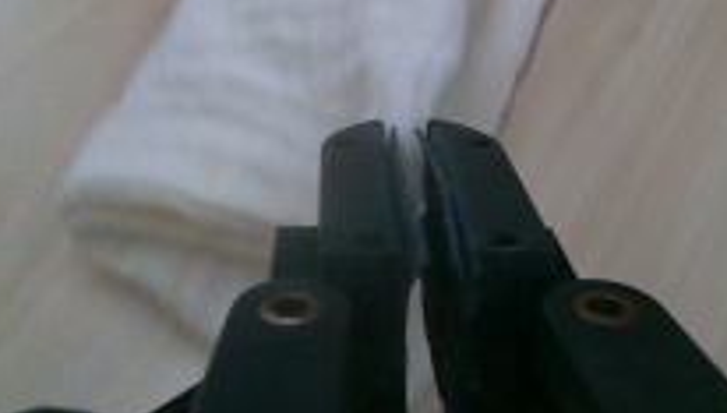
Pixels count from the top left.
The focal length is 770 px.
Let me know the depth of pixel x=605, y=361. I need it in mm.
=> The camera sees pixel x=605, y=361 at a depth of 66mm.
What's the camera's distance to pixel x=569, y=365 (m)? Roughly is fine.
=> The depth of pixel x=569, y=365 is 0.07m.
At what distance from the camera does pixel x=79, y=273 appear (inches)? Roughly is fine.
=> Seen from the camera, pixel x=79, y=273 lies at a depth of 6in.
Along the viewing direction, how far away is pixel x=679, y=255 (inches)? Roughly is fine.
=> The camera sees pixel x=679, y=255 at a depth of 6in.
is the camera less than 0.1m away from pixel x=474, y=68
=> No
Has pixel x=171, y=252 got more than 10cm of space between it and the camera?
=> Yes
